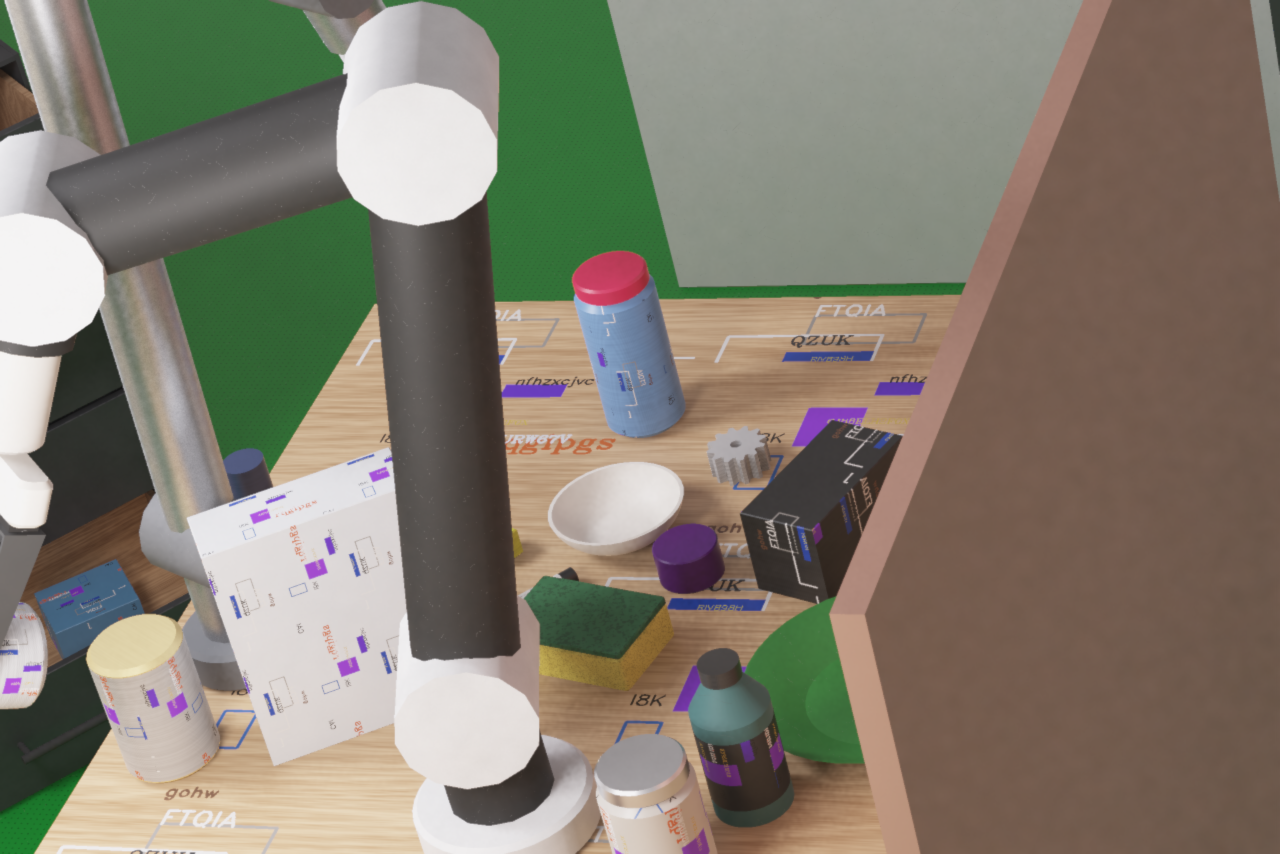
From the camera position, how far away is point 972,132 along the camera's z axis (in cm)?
469.4

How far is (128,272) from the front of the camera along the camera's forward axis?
2.773 meters

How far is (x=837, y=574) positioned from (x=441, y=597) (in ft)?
1.329

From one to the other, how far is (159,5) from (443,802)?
3.473 meters

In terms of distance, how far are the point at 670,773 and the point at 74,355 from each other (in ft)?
6.584

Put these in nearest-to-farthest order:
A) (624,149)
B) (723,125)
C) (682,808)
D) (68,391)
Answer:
(682,808)
(68,391)
(723,125)
(624,149)

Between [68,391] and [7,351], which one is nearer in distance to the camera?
[7,351]

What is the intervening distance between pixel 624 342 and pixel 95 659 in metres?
0.512

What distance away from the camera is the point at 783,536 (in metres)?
2.860

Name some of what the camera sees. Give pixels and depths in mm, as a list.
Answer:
- can (153,698): 2829 mm
- gear (739,456): 3027 mm

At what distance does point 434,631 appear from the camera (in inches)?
102.52

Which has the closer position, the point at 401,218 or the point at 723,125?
the point at 401,218

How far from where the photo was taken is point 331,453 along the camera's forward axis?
320.5cm

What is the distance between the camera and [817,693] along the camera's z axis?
2.788 m

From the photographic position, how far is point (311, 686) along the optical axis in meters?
2.838

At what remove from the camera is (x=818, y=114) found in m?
4.746

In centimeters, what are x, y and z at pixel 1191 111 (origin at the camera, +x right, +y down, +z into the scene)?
(40.0, -22.9, 277.6)

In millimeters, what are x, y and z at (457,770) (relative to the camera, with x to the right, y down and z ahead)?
(-126, 238, 2645)
